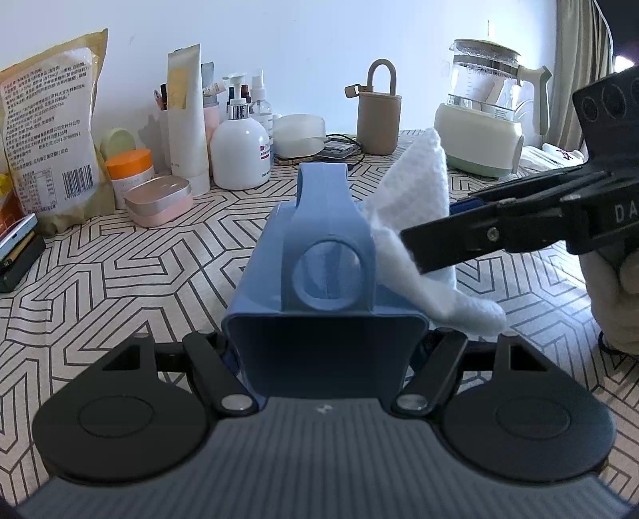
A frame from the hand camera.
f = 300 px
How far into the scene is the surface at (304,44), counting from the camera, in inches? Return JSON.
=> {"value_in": 18.6}
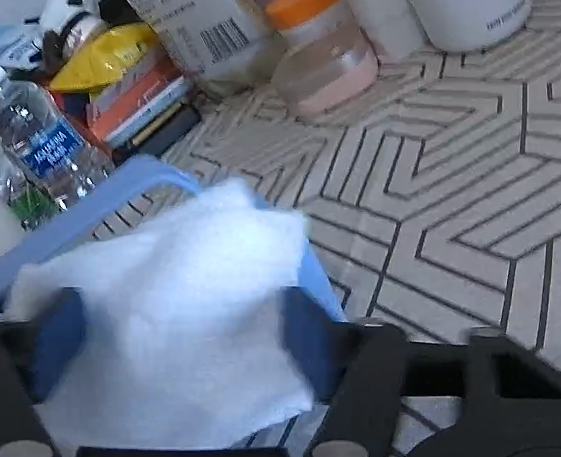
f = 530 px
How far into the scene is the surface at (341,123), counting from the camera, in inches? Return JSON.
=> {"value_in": 13.2}
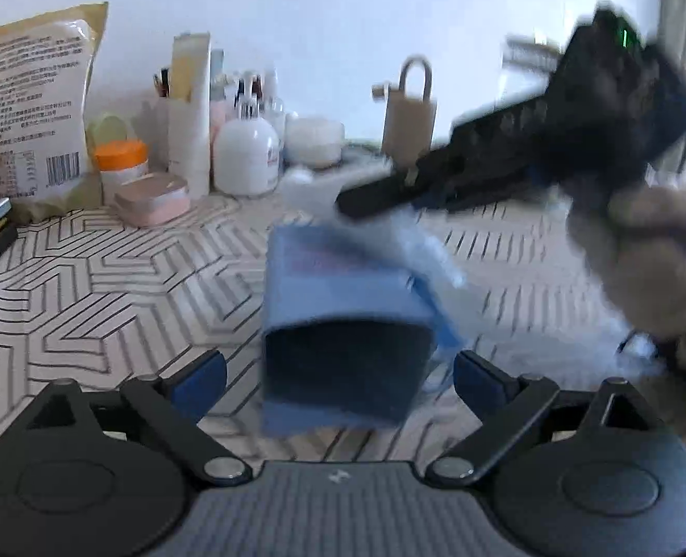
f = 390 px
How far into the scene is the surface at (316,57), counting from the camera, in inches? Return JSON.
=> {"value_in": 21.9}
